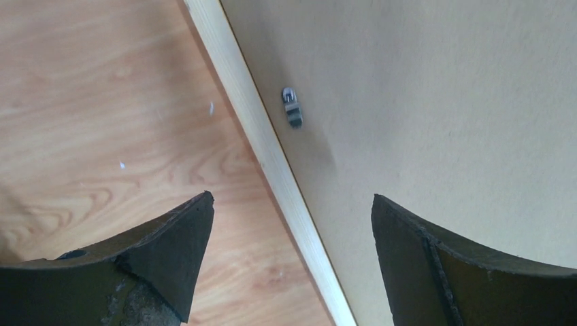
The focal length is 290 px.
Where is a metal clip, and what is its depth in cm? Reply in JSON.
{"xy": [291, 108], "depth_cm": 16.6}
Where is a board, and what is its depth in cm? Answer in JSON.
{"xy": [443, 102], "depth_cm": 17.4}
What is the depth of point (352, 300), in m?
0.246
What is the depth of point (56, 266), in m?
0.057
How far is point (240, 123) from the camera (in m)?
0.174
